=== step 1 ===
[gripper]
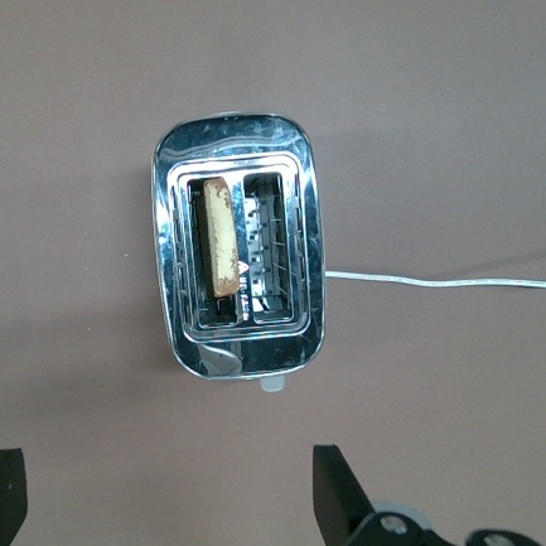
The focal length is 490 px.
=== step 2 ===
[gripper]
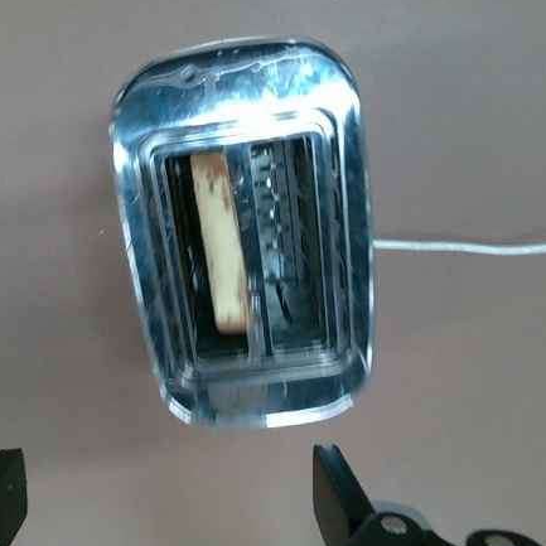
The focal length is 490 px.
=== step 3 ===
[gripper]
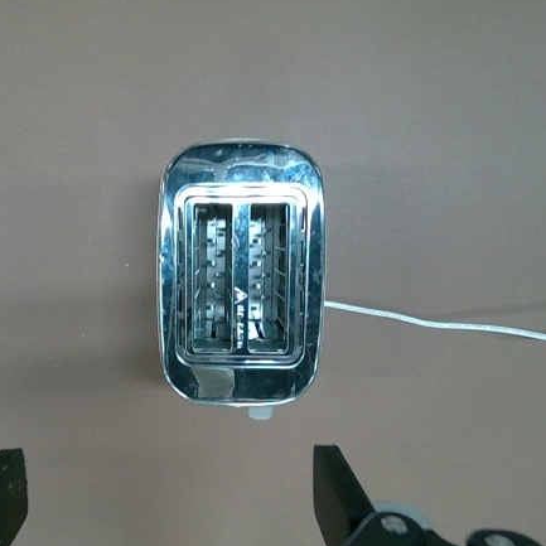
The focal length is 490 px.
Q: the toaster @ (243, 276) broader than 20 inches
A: Nope
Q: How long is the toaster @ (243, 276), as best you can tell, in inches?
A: Roughly 9.7 inches.
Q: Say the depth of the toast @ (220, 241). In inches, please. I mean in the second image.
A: The toast @ (220, 241) sits about 11.6 inches away.
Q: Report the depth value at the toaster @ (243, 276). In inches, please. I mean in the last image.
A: The camera is 17.8 inches from the toaster @ (243, 276).
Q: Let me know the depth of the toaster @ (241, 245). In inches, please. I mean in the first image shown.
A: Depth: 18.0 inches.
